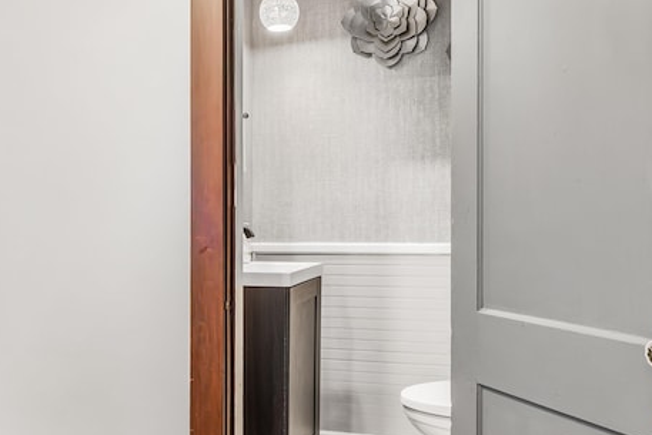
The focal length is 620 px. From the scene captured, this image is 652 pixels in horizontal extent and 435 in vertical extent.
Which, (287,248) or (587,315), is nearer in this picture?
(587,315)

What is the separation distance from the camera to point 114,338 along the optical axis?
6.26ft

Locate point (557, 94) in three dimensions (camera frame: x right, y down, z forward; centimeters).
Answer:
(45, -24, 121)

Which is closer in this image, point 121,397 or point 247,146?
point 121,397

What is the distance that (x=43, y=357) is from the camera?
1.97m

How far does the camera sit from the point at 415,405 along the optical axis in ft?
7.38

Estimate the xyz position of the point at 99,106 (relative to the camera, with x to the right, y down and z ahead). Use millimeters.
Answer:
(-697, -341, 1913)

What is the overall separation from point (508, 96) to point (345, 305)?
5.91 ft

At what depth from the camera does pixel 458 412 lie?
4.61 ft

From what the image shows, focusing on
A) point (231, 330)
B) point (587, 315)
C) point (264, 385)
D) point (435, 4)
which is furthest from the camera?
point (435, 4)

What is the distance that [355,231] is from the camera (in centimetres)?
296

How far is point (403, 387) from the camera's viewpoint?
2878 millimetres

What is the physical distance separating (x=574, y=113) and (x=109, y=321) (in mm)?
1452

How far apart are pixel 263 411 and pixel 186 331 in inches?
23.8

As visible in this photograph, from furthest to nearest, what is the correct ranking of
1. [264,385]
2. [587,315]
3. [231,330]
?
[264,385], [231,330], [587,315]

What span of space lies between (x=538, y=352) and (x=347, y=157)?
1.86 meters

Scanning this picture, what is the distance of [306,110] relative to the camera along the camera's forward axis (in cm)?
301

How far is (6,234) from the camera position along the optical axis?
1995 millimetres

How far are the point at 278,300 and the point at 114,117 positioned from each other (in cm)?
86

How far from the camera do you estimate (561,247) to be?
1184 mm

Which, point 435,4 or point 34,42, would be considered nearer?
point 34,42

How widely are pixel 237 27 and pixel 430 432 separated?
154cm

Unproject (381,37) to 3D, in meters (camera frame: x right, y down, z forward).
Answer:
(0.25, -0.82, 2.85)
